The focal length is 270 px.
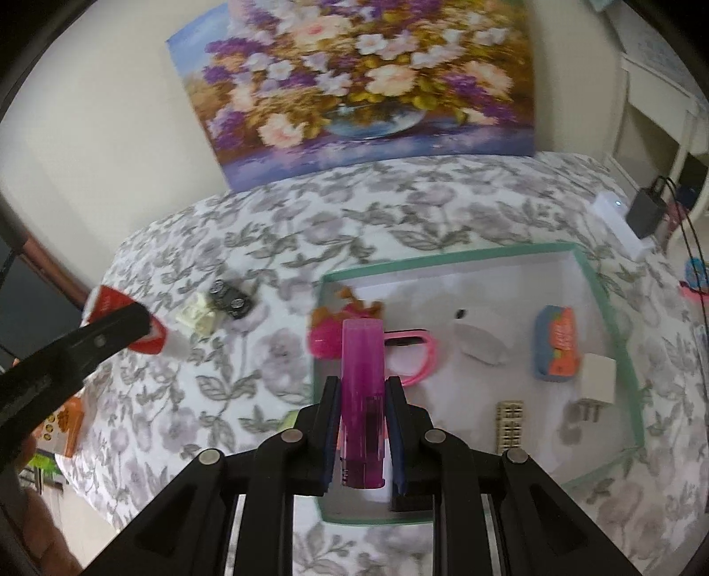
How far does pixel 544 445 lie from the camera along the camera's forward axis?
0.571 feet

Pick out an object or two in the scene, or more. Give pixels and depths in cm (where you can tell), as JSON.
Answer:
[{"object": "white plug", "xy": [598, 378]}, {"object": "magenta translucent tube", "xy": [361, 367], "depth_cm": 12.0}, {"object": "red bottle", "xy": [107, 305]}, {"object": "green-rimmed box", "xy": [613, 330]}, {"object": "cream block", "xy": [509, 425], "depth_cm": 18.0}, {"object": "pink strap", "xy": [413, 350], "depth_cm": 24.6}]

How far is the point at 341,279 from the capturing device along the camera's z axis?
0.931ft

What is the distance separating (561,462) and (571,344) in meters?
0.11

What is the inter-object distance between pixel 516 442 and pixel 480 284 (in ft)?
0.53

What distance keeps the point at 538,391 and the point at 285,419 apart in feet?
0.78

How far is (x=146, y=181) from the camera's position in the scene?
18.72 inches

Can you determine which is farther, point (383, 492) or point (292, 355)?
point (292, 355)

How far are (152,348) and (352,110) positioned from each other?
432 millimetres

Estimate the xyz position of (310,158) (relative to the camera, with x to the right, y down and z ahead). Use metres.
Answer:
(-0.087, -0.275, 0.429)

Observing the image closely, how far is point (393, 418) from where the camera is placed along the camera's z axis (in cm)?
9.5

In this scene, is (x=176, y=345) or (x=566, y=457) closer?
(x=566, y=457)

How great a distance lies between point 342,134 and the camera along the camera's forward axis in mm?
390

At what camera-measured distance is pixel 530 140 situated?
0.34m

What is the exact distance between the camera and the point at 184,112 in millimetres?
357

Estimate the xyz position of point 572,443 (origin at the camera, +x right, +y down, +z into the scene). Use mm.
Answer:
(189, 117, 165)

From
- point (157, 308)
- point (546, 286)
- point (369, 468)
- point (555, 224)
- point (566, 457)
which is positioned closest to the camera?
point (369, 468)

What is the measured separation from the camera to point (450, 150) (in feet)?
1.28
